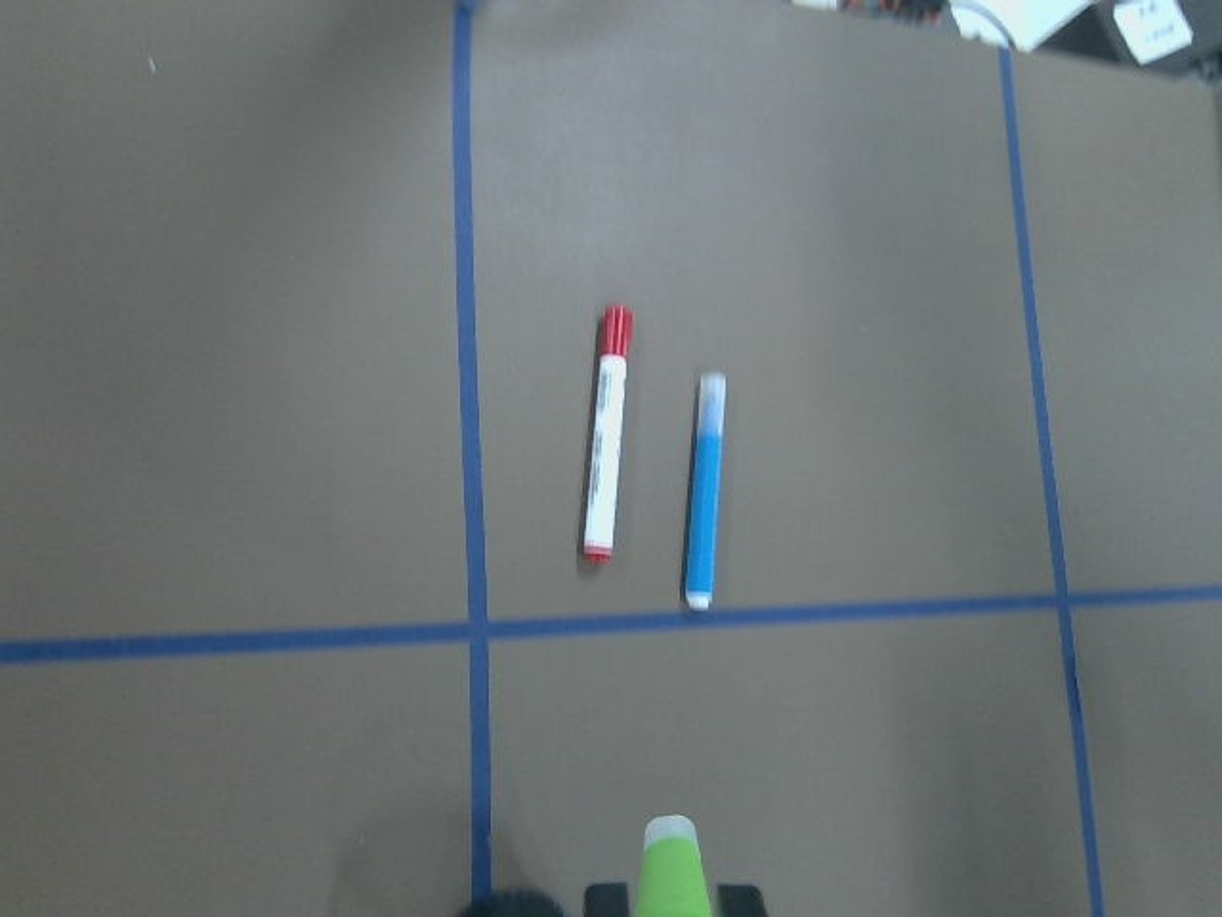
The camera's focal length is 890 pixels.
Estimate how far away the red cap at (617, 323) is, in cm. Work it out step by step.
Actual size ≈ 3.0 cm
Opposite edges: (616, 354), (619, 304)
Size in pixels = sqrt((619 - 616)^2 + (354 - 304)^2) = 50 px
Depth = focal length * actual size / size in pixels = 890 * 3.0 / 50 = 53.4 cm
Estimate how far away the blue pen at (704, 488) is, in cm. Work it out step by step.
Actual size ≈ 14.0 cm
Opposite edges: (697, 610), (712, 373)
Size in pixels = sqrt((712 - 697)^2 + (610 - 373)^2) = 237 px
Depth = focal length * actual size / size in pixels = 890 * 14.0 / 237 = 52.6 cm
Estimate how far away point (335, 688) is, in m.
0.440
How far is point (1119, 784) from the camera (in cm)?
58.4
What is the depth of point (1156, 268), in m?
0.679
